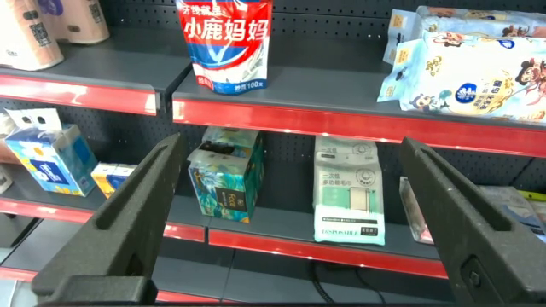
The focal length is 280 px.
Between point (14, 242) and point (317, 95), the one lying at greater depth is point (14, 242).
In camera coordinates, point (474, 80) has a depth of 38 centimetres.
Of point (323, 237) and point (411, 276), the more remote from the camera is point (411, 276).
